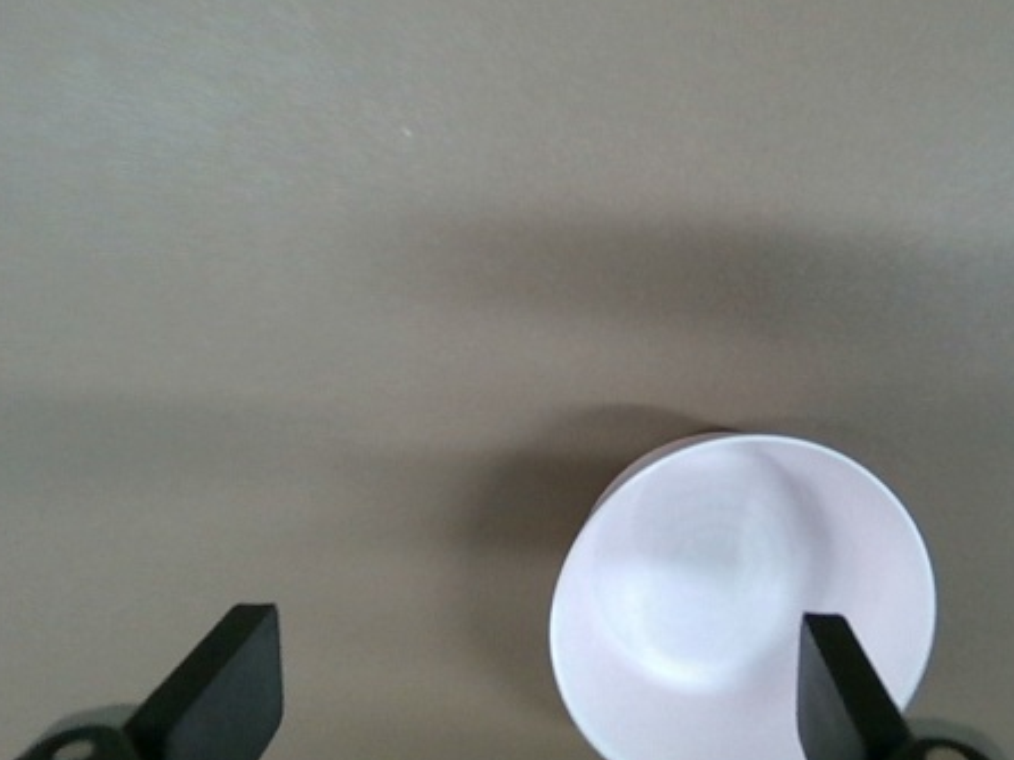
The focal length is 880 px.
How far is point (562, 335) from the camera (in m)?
0.293
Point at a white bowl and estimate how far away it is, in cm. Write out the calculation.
Pixel: (728, 535)
Opposite edges: (586, 738), (884, 488)
Span in the image = √((884 − 586)² + (738 − 488)²) = 389 px
Real span ≈ 11.8 cm
Depth = focal length × real span / span in the image = 880 × 11.8 / 389 = 26.7 cm
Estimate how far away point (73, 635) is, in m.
0.292
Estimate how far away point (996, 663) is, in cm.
32.5
